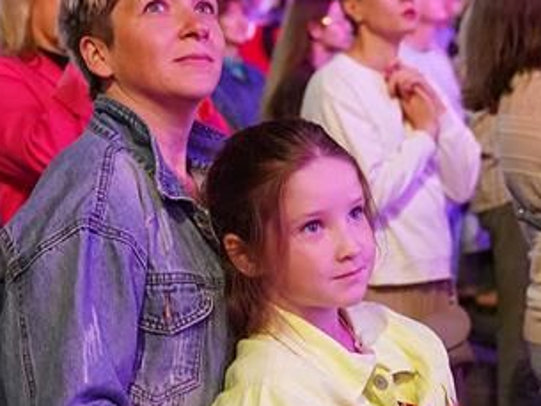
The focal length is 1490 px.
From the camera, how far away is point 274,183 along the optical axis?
1746 millimetres

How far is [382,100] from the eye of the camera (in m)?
3.58

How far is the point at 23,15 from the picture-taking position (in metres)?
2.97

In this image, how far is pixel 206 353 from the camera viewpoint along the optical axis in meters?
1.76

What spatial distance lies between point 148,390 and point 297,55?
10.2ft

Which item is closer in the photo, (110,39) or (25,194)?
(110,39)

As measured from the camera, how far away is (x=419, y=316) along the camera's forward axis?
3575mm

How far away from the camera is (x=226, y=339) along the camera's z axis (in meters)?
1.78

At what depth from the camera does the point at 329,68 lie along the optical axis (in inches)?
143

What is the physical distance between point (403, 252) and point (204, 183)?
176 centimetres

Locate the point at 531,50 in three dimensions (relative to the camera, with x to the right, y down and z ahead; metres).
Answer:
(0.57, -0.33, 3.23)

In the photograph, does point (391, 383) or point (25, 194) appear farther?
point (25, 194)

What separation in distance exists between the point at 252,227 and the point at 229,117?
2.67 metres

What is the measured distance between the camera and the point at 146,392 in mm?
1711

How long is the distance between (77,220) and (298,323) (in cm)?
30

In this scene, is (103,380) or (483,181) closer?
(103,380)

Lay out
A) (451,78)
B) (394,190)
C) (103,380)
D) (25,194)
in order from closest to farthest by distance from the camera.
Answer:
(103,380) < (25,194) < (394,190) < (451,78)

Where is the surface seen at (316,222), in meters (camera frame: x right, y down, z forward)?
(0.05, 0.02, 1.77)

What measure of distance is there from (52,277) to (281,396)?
0.93 ft

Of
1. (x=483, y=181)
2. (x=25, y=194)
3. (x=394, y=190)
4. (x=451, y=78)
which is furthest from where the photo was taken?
(x=451, y=78)

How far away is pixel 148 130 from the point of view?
5.85 feet

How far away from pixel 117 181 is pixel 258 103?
4.11 m

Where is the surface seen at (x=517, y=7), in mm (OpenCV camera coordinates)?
(544, -431, 3267)
